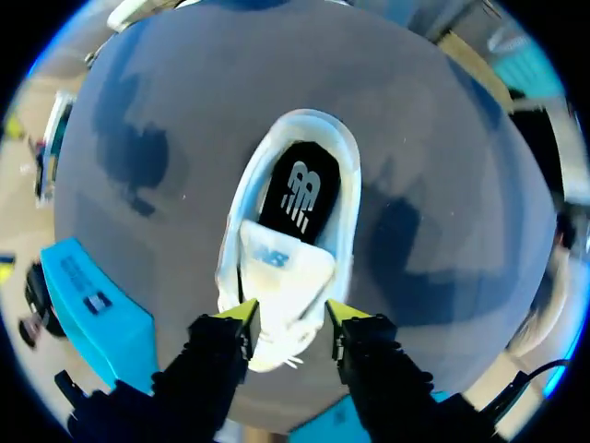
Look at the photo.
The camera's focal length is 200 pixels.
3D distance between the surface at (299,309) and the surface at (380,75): 11 inches
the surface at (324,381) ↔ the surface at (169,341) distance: 12 inches
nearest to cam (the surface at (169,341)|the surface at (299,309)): the surface at (299,309)
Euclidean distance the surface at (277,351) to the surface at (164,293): 9 inches
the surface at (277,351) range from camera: 6 inches
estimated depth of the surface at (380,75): 7 inches
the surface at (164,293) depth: 10 inches
